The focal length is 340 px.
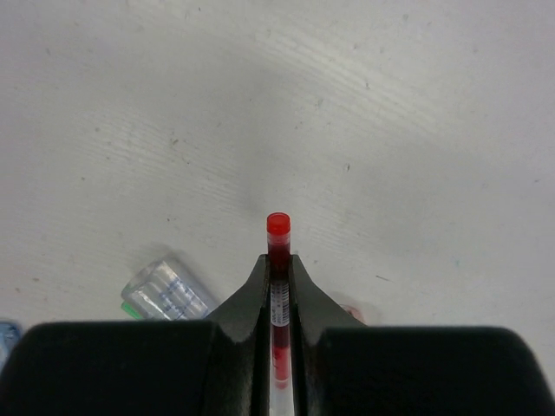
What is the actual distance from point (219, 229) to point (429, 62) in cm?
15.5

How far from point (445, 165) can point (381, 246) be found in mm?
64

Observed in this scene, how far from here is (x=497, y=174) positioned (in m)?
0.211

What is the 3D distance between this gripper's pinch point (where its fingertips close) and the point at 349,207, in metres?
0.080

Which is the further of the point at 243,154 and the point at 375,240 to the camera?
the point at 375,240

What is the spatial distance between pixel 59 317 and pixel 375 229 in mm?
221

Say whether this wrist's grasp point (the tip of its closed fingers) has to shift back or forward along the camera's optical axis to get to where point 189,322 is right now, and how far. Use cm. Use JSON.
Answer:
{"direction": "back", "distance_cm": 11.4}

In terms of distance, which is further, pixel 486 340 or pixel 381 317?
pixel 381 317

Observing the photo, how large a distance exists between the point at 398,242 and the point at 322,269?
5.3 cm

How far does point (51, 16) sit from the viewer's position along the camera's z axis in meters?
0.170

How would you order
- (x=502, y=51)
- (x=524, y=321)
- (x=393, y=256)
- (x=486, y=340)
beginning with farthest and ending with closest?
(x=524, y=321) > (x=393, y=256) > (x=502, y=51) > (x=486, y=340)

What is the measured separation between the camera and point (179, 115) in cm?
18.9

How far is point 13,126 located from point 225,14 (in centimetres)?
13.2

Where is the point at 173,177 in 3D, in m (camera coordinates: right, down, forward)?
(-0.066, -0.021, 0.201)

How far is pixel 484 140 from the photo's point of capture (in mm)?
203

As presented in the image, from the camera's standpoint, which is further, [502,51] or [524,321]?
[524,321]

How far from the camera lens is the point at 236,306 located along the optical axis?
9.0cm

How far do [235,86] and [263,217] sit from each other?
0.079m

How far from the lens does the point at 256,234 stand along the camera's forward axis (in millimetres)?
217

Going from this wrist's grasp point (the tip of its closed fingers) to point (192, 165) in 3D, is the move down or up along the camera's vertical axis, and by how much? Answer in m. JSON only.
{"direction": "up", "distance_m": 0.046}

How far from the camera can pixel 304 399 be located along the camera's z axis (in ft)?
0.207

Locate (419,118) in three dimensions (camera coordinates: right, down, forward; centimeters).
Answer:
(7.8, -5.5, 19.7)

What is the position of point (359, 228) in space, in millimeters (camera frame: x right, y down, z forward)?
(48, 10, 219)

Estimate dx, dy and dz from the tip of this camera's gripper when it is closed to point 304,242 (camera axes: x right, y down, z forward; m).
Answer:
(0.015, 0.001, 0.071)

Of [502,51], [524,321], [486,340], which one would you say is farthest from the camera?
[524,321]

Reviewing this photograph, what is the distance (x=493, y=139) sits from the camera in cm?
20.3

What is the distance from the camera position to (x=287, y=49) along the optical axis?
0.593 ft
